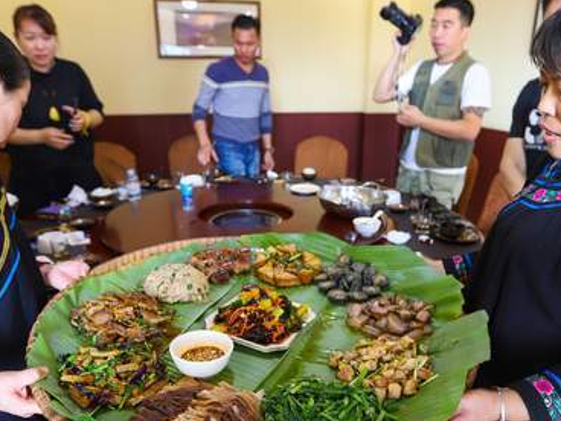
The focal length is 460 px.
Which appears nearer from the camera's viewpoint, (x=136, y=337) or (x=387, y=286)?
(x=136, y=337)

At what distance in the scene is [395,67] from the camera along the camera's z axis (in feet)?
13.8

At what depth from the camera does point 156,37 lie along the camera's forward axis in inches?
256

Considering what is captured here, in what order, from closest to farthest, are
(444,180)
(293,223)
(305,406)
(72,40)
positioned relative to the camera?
(305,406) < (293,223) < (444,180) < (72,40)

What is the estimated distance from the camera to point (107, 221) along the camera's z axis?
3.05m

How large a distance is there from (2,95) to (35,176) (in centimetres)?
287

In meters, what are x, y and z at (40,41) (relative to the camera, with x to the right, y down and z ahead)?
(-1.96, -1.36, 3.91)

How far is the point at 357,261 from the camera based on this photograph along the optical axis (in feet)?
7.19

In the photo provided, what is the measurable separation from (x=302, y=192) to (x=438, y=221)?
1.20 meters

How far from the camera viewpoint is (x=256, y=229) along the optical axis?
3025 millimetres

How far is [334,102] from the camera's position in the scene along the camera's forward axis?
23.9 ft

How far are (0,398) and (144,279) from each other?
0.92 m

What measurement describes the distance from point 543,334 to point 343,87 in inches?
253

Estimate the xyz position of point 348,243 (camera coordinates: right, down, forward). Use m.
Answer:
(0.39, 0.19, 2.59)

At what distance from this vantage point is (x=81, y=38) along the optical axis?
6283 millimetres

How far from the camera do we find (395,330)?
64.4 inches

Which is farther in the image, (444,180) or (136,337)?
(444,180)

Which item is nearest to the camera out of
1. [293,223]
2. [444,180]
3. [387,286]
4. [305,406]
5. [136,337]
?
[305,406]

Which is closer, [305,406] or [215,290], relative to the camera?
[305,406]

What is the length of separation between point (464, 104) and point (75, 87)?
3.40m

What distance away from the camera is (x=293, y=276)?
81.7 inches

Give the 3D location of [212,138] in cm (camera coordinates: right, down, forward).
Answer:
(-86, -91, 596)

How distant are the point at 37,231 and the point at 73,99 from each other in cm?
168
